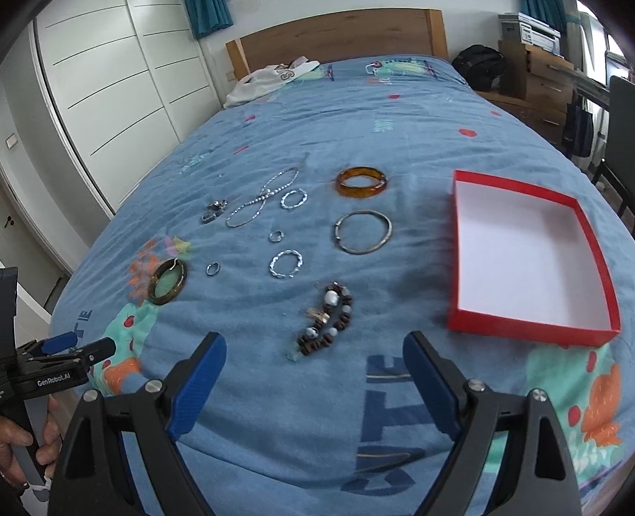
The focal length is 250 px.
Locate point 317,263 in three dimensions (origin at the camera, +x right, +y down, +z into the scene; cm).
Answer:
(0.0, 0.6, 27.4)

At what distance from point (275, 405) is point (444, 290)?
18.5 cm

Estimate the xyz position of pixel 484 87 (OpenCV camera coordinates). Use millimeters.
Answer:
(1060, -1092, 1027)

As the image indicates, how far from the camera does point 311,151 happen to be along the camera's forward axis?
0.458 m

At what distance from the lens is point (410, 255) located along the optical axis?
0.248 meters

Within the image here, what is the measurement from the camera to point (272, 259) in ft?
0.974

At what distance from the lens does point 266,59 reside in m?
1.375

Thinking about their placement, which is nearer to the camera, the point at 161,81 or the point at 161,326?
the point at 161,326

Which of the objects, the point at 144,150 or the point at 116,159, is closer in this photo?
the point at 116,159

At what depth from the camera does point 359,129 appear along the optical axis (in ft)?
1.686

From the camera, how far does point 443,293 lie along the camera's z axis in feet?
0.701

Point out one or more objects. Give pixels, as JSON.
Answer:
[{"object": "bead bracelet", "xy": [326, 317]}, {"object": "thin metal bangle", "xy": [363, 232]}, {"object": "amber bangle", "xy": [361, 181]}, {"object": "red box", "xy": [529, 328]}, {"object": "long silver chain", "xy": [263, 197]}]

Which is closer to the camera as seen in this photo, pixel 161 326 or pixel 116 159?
pixel 161 326

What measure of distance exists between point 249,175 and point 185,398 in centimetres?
44.7

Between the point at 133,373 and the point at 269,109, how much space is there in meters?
0.973

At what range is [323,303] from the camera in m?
0.240

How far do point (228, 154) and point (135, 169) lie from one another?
897mm

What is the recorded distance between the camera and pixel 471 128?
454mm
